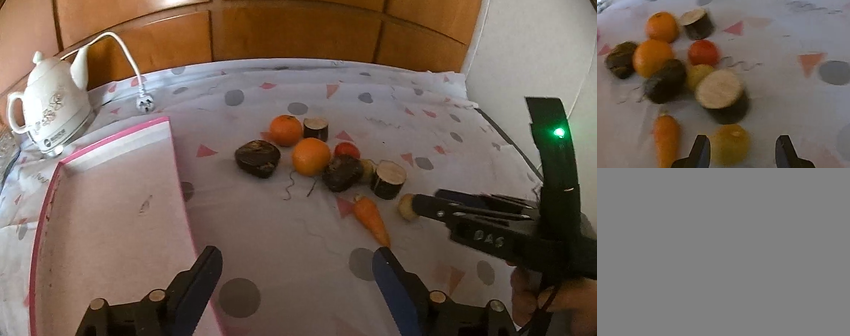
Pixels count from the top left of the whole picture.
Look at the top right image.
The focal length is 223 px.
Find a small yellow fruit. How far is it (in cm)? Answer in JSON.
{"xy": [730, 144], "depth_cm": 13.5}
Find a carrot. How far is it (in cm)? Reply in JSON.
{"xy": [666, 140], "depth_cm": 15.0}
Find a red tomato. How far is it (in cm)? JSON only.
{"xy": [704, 53], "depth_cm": 19.5}
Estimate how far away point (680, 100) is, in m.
0.188
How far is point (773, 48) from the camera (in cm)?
20.7
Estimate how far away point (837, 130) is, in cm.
14.3
